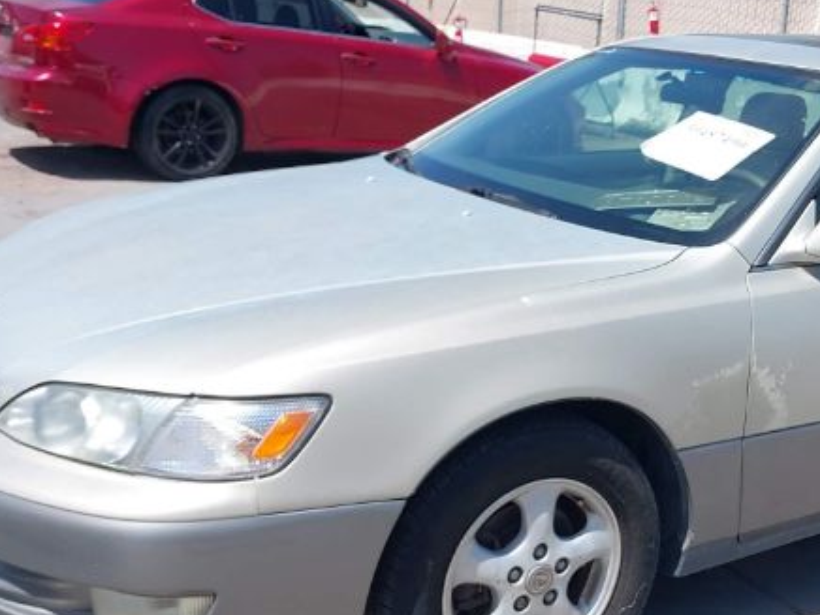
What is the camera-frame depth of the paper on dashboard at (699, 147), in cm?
416.8
